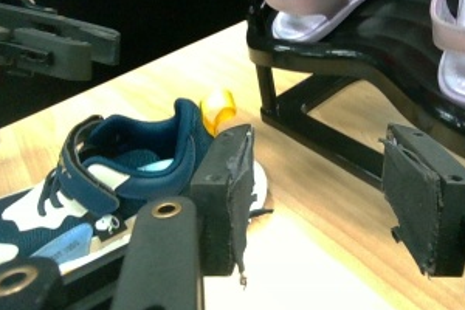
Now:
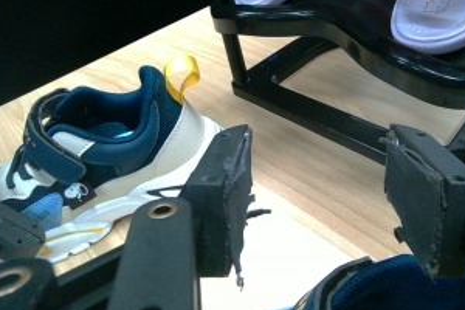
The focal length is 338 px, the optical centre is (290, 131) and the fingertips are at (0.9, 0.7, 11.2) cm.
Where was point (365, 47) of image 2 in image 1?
[407, 95]
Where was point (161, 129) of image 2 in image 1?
[196, 164]
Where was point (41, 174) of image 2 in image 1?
[72, 204]
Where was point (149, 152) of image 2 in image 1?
[182, 187]
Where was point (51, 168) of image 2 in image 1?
[84, 199]
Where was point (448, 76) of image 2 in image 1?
out of view
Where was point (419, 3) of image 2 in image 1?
out of view
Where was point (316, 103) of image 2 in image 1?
[346, 138]
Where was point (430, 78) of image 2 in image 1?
out of view
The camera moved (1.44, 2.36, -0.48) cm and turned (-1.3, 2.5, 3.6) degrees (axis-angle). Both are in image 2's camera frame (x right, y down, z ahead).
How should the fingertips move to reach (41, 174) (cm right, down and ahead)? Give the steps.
In image 1: (72, 204)
Lens distortion: small
With the camera's turn undone = (72, 204) rotated by (1.3, -2.5, -3.6) degrees = (57, 212)
Disparity in y = 212 - 174 = 38 px
Pixels from centre = 212 - 131 = 81 px
Depth = (focal length * move down - pixels from centre * move ahead) / disparity = (338 * 2.36 - 81 * (-0.48)) / 38 = (797.68 - (-38.88)) / 38 = 836.56 / 38 = 22.0 cm
Right of the camera ~ -16.4 cm
Down from the camera ~ 2.8 cm
From the fingertips = (right, down, depth) - fingertips = (-16.4, 2.8, 22.0) - (0.9, 0.7, 11.2) = (-17.3, 2.1, 10.8) cm
Between the fingers? no
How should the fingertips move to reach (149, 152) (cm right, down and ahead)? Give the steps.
In image 1: (182, 187)
Lens distortion: small
With the camera's turn undone = (182, 187) rotated by (1.3, -2.5, -3.6) degrees = (170, 187)
Disparity in y = 187 - 152 = 35 px
Pixels from centre = 187 - 131 = 56 px
Depth = (focal length * move down - pixels from centre * move ahead) / disparity = (338 * 2.36 - 56 * (-0.48)) / 35 = (797.68 - (-26.88)) / 35 = 824.56 / 35 = 23.6 cm
Right of the camera = (x - centre x) * depth / focal length = (149 - 290) * 23.6 / 338 = -9.8 cm
Down from the camera = (y - centre y) * depth / focal length = (152 - 131) * 23.6 / 338 = 1.5 cm
From the fingertips = (right, down, depth) - fingertips = (-9.8, 1.5, 23.6) - (0.9, 0.7, 11.2) = (-10.7, 0.8, 12.4) cm
Between the fingers? no
